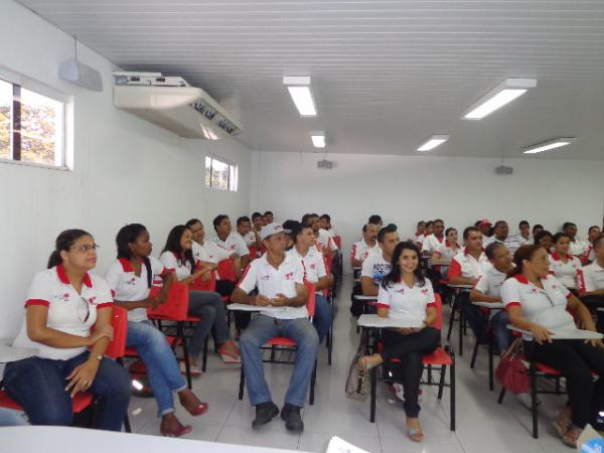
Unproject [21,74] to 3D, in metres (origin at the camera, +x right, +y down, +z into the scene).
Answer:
(-1.79, -0.97, 2.62)

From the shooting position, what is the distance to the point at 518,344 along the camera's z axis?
297 centimetres

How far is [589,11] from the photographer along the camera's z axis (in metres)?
2.52

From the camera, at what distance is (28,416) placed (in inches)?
76.7

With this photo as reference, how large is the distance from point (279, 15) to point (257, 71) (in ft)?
4.09

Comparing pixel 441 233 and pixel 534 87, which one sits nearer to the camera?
pixel 534 87

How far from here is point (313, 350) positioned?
9.40 ft

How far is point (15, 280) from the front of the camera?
8.46 ft

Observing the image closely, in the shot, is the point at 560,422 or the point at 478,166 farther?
the point at 478,166

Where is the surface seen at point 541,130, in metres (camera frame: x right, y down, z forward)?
(3.65, -1.47, 6.27)

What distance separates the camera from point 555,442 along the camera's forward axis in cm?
268

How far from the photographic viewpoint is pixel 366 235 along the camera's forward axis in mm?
5660

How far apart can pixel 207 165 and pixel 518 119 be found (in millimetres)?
4589

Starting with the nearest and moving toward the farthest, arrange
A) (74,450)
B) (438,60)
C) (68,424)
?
(74,450)
(68,424)
(438,60)

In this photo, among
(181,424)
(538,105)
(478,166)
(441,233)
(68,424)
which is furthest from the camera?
(478,166)

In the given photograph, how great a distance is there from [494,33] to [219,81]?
2.58m

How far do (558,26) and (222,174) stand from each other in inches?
227

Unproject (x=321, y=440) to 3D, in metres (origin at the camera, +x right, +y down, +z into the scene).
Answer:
(0.12, 1.35, 2.59)

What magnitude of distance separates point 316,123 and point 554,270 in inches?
146

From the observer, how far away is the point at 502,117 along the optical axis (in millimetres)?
5492

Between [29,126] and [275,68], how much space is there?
2.05m

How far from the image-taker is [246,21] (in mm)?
2812

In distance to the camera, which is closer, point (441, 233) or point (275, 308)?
point (275, 308)
